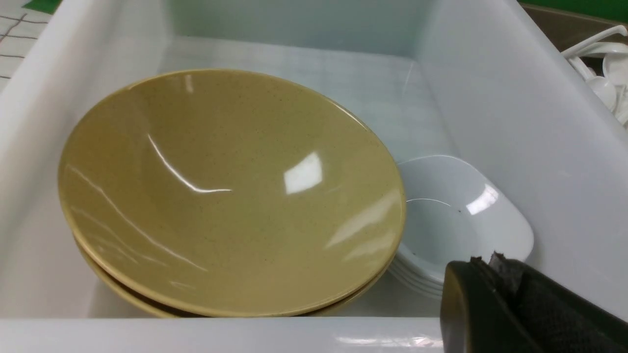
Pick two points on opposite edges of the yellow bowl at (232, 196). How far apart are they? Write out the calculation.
Actual size ≈ 20.9 cm
Edges: (58, 190), (403, 195)
Apparent size = √((403 − 58)² + (195 − 190)²) = 345 px
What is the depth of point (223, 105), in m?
0.360
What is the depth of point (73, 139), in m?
0.266
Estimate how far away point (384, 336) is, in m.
0.178
